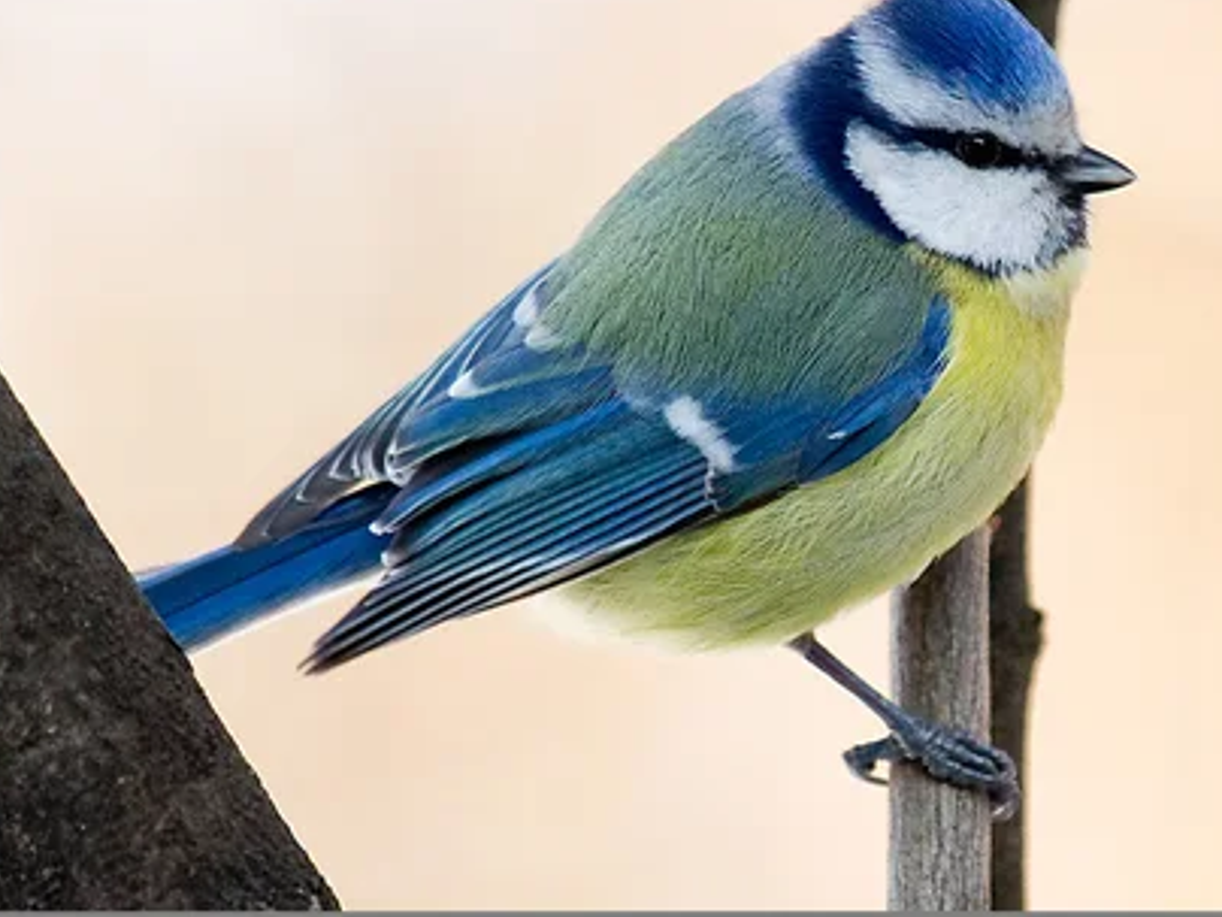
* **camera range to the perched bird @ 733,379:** 33cm
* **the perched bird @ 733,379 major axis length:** 10cm
